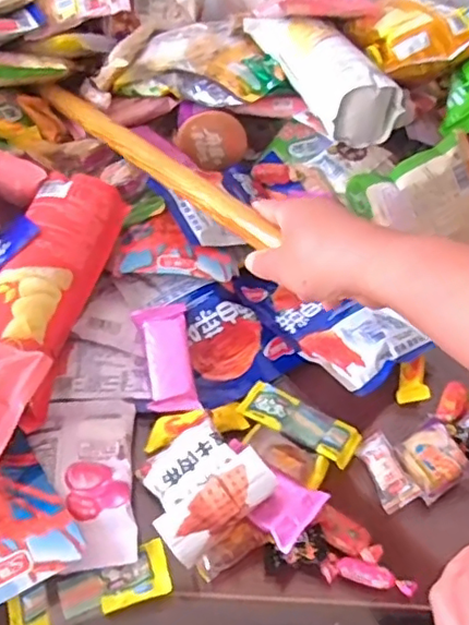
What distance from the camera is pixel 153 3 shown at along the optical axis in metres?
0.715

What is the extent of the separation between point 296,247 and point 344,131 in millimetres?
209

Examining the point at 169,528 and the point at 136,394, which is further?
the point at 136,394

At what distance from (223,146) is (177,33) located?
138mm

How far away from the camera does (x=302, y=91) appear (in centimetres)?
61.5

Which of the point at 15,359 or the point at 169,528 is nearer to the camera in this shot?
the point at 169,528

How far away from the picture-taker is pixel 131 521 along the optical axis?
43.5 centimetres

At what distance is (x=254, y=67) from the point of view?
654mm

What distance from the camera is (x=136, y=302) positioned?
21.83 inches

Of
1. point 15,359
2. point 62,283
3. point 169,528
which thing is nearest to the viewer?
point 169,528

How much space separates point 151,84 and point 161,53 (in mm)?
43

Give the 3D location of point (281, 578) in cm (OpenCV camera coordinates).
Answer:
(3.4, 18.9, 44.2)

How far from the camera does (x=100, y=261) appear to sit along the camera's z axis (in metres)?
0.527

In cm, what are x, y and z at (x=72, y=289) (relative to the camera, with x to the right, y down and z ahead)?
(-13.0, -1.8, 50.2)

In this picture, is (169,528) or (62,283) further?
(62,283)

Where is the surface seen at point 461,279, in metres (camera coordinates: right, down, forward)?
(0.122, -0.018, 0.327)

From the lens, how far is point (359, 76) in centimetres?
54.8

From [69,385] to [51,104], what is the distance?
35.5cm

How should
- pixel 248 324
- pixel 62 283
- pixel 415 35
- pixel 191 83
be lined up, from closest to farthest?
pixel 62 283 → pixel 248 324 → pixel 415 35 → pixel 191 83

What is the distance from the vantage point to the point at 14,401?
17.15 inches

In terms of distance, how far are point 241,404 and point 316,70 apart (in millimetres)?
319

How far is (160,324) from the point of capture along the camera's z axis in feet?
1.718

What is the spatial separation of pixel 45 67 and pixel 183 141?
0.521 feet
